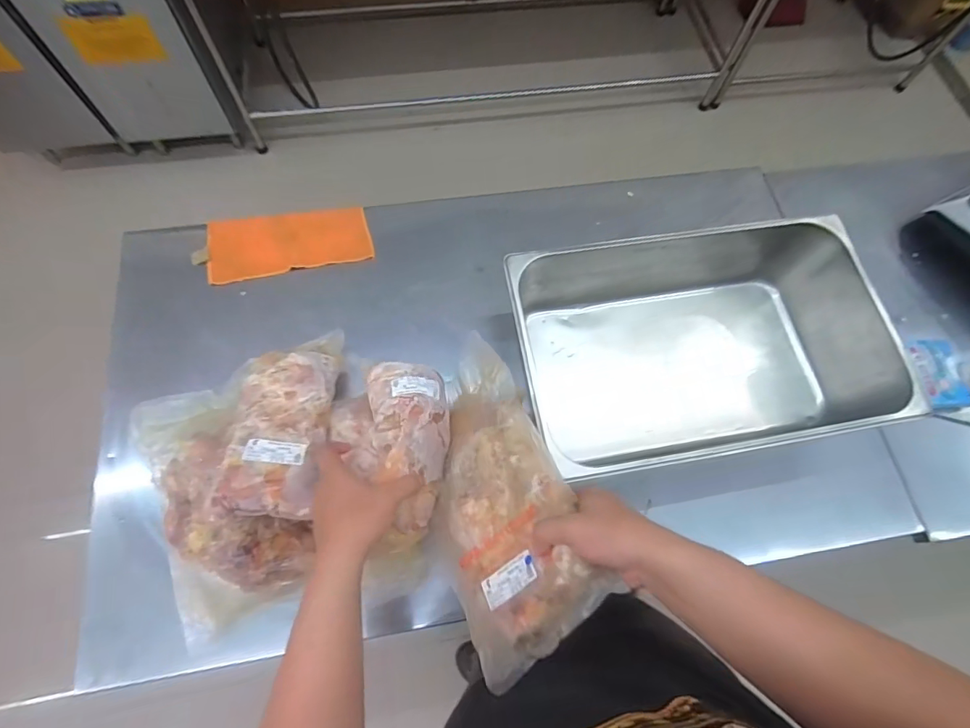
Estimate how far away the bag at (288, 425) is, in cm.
64.5
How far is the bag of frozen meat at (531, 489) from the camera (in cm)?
54.9
